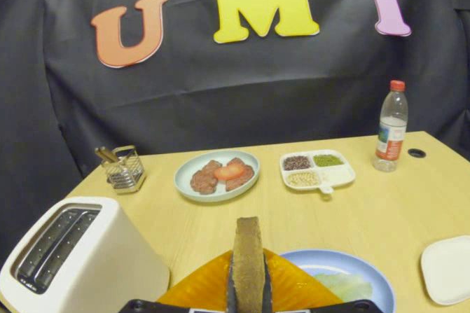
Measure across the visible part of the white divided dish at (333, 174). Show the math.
Real span ~ 16.9 cm
Edge pixels: (281, 175), (353, 169)
Span in pixels = sqrt((353 - 281)**2 + (175 - 169)**2) = 72 px
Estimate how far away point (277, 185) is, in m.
0.498
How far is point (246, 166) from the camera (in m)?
0.554
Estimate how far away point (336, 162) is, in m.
0.529
